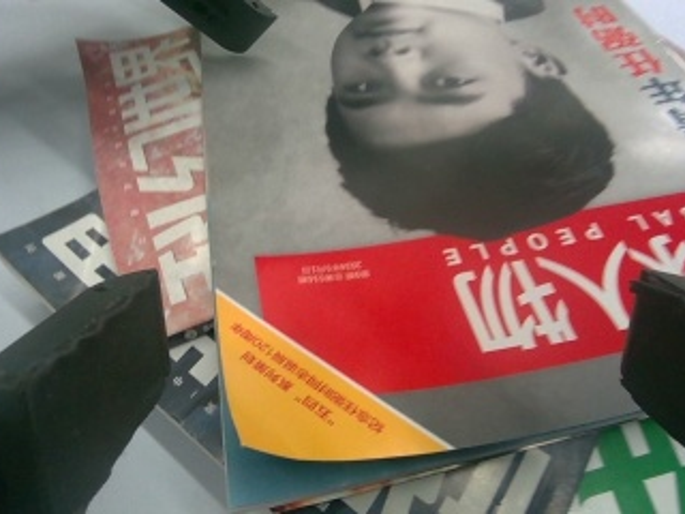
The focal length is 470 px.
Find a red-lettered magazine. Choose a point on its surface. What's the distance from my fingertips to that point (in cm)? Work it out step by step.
Where the fingertips would meet: at (389, 283), depth ≈ 11.2 cm
Red-lettered magazine: at (144, 161), depth ≈ 17.5 cm
Ahead = object depth - fingertip depth = 17.5 - 11.2 = 6.3 cm
Right of the fingertips ≈ -8.7 cm
Down from the fingertips ≈ -4.2 cm
Total distance = √(ahead² + right² + down²) = √(6.3² + (-8.7)² + (-4.2)²) = 11.5 cm
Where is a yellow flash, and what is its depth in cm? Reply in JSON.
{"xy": [309, 399], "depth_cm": 11.2}
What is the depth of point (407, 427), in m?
0.11
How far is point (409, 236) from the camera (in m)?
0.15
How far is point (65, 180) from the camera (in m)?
0.21
